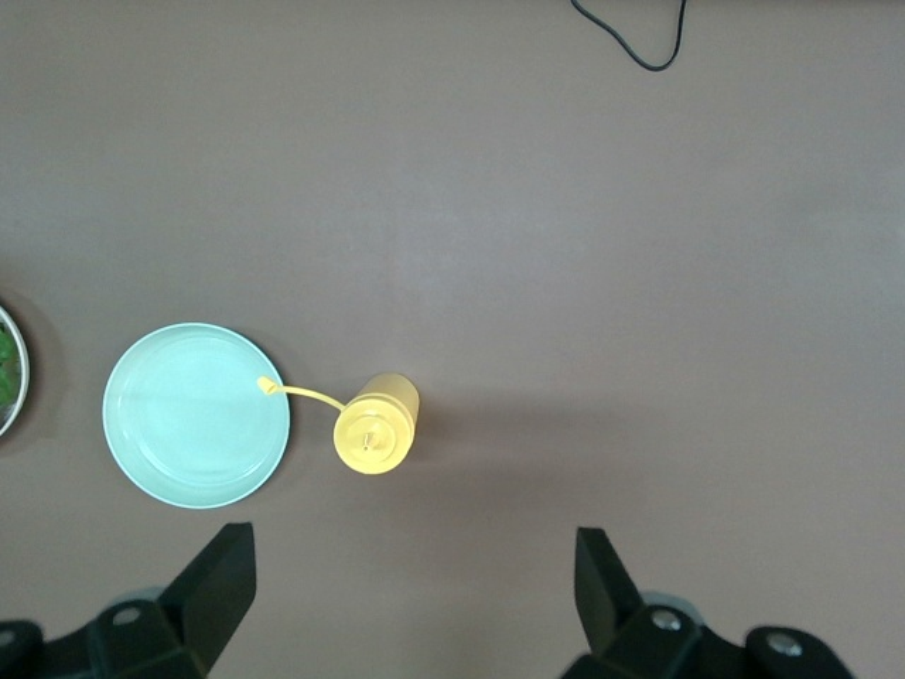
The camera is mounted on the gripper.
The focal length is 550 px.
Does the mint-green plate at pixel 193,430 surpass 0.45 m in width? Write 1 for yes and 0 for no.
0
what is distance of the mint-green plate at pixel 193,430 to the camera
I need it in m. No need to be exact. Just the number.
0.59
